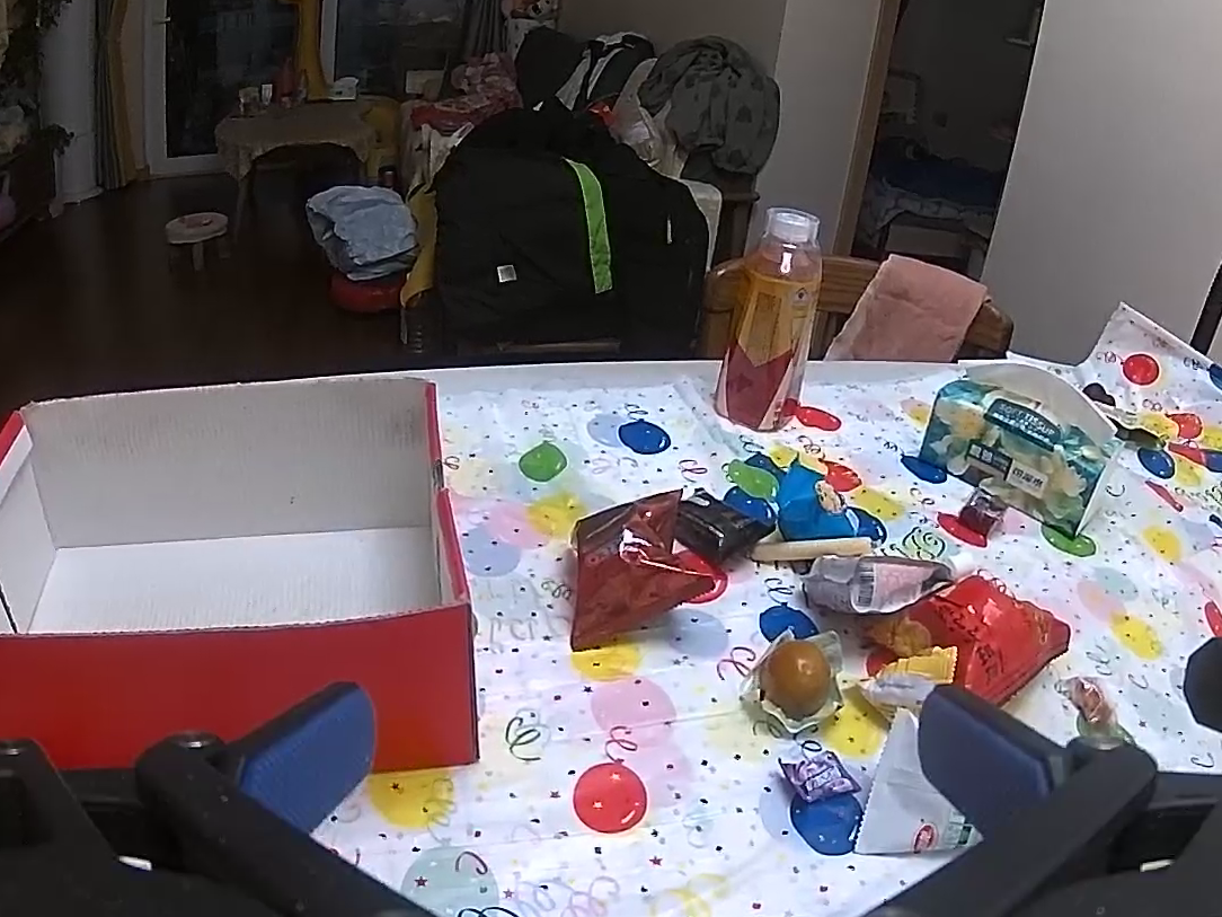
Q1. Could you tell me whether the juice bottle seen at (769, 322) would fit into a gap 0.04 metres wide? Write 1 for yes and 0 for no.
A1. 0

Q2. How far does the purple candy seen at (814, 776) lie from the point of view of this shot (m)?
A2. The depth of the purple candy seen at (814, 776) is 0.406 metres.

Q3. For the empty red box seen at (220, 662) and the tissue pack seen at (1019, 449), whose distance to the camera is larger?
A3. Given the empty red box seen at (220, 662) and the tissue pack seen at (1019, 449), the farther one from the lens is the tissue pack.

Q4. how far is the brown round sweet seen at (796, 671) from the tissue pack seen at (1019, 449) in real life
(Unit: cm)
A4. The distance from the tissue pack seen at (1019, 449) to the brown round sweet seen at (796, 671) is 32.7 centimetres.

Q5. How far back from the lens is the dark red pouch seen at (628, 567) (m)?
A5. Relative to the camera, the dark red pouch seen at (628, 567) sits at a depth of 0.475 metres.

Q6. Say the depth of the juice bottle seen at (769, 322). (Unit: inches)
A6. Measured from the camera, the juice bottle seen at (769, 322) is 26.7 inches away.

